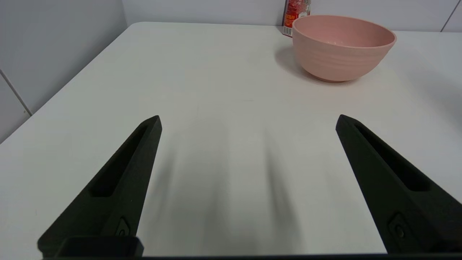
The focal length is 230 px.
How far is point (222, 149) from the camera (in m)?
0.253
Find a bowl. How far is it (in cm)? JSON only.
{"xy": [341, 49], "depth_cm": 30.3}
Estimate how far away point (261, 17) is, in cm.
57.3
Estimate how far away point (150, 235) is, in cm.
18.1
